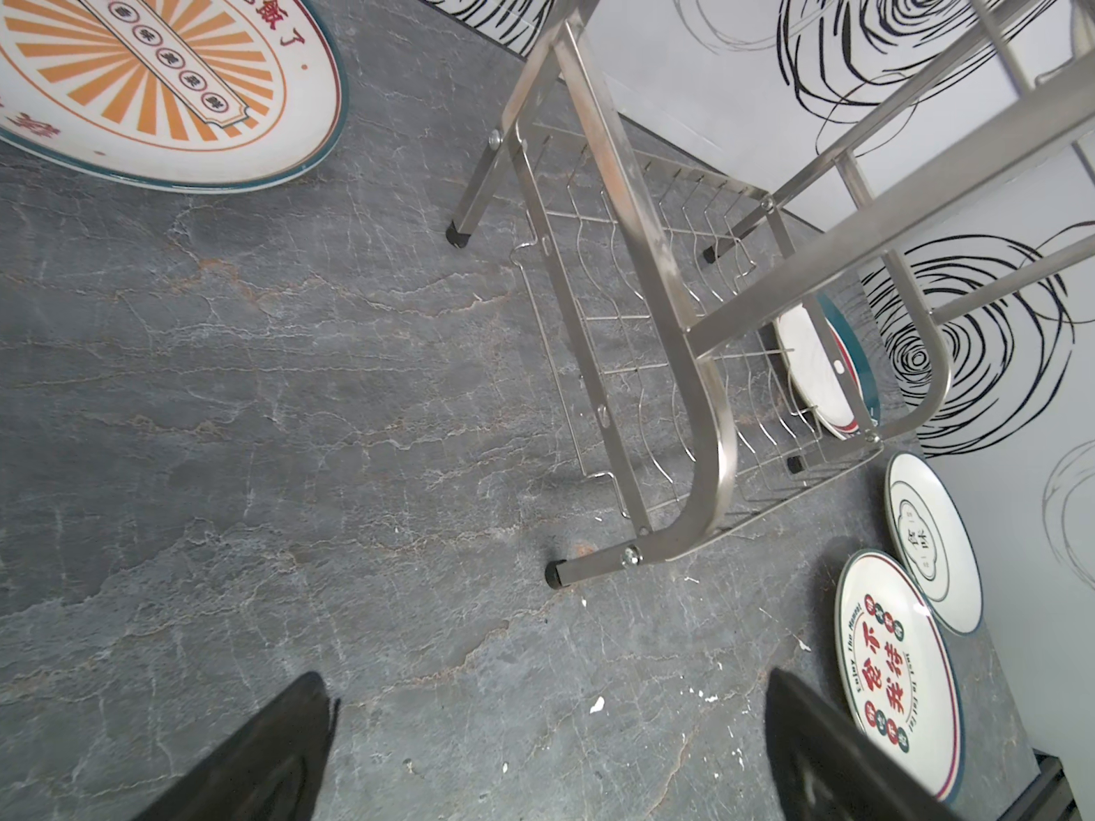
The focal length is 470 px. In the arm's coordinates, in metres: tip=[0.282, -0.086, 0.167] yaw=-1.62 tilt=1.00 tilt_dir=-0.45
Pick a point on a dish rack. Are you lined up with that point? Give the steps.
Dish rack: pixel (673, 291)
Going straight down, the gripper lands at: (366, 673)
Gap right in the image ≈ 0.066 m
Gap up in the image ≈ 0.129 m
Image right, in the arm's axes = (cos(yaw), sin(yaw)) = (cos(-1.62), sin(-1.62)) = (-0.049, -0.999)
Image up, in the arm's axes = (-sin(yaw), cos(yaw)) = (0.999, -0.049)
Move = gap right · image right + gap up · image up = 0.066 · (-0.049, -0.999) + 0.129 · (0.999, -0.049) = (0.126, -0.072) m
Goal = tip + move = (0.282, -0.086) + (0.126, -0.072) = (0.408, -0.158) m
Length of the move = √(0.126² + (-0.072)²) = 0.145 m
Lined up (within 0.02 m)? 0.145 ≥ 0.02, so no
